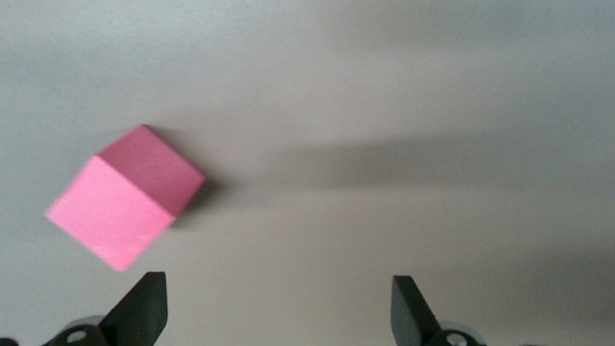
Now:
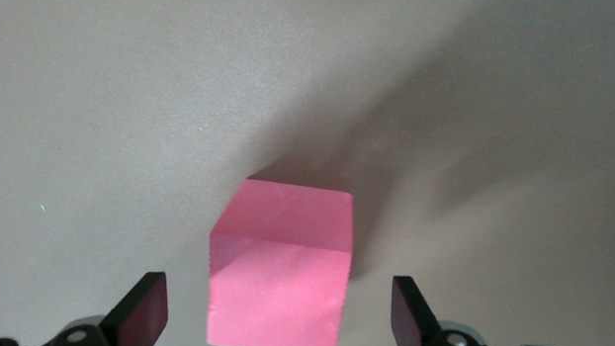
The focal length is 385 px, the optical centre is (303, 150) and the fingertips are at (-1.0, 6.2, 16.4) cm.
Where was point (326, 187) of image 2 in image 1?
[191, 164]
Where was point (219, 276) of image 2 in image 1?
[82, 181]
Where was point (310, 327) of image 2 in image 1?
[121, 242]
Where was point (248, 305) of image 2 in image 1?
[91, 209]
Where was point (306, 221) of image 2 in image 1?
[160, 180]
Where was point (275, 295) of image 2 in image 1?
[112, 212]
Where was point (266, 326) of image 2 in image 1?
[94, 227]
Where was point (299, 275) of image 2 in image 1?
[134, 209]
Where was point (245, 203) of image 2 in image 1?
[131, 144]
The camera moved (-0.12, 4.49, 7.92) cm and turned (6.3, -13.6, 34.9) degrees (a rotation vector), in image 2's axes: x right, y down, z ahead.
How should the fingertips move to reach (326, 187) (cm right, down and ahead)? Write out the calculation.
Same point in image 1: (191, 164)
Lens distortion: small
Without the rotation = (191, 164) rotated by (-6.3, 13.6, -34.9) degrees = (319, 237)
Disparity in y = 237 - 187 = 50 px
Pixels from centre = 237 - 150 = 87 px
Depth = (focal length * move down - pixels from centre * move ahead) / disparity = (385 * 4.49 - 87 * 7.92) / 50 = (1728.65 - 689.04) / 50 = 1039.61 / 50 = 20.8 cm
Right of the camera = (x - centre x) * depth / focal length = (326 - 303) * 20.8 / 385 = 1.2 cm
Down from the camera = (y - centre y) * depth / focal length = (187 - 150) * 20.8 / 385 = 2.0 cm
From the fingertips = (right, down, depth) - fingertips = (1.2, 2.0, 20.8) - (-1.0, 6.2, 16.4) = (2.2, -4.2, 4.4) cm
Between the fingers? no
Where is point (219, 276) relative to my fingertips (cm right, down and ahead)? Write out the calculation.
Same point in image 1: (82, 181)
Lens distortion: small
Without the rotation = (82, 181) rotated by (-6.3, 13.6, -34.9) degrees = (245, 306)
Disparity in y = 306 - 276 = 30 px
Pixels from centre = 306 - 150 = 156 px
Depth = (focal length * move down - pixels from centre * move ahead) / disparity = (385 * 4.49 - 156 * 7.92) / 30 = (1728.65 - 1235.52) / 30 = 493.13 / 30 = 16.4 cm
Right of the camera = (x - centre x) * depth / focal length = (219 - 303) * 16.4 / 385 = -3.6 cm
Down from the camera = (y - centre y) * depth / focal length = (276 - 150) * 16.4 / 385 = 5.4 cm
From the fingertips = (right, down, depth) - fingertips = (-3.6, 5.4, 16.4) - (-1.0, 6.2, 16.4) = (-2.6, -0.8, 0.0) cm
Between the fingers? maybe
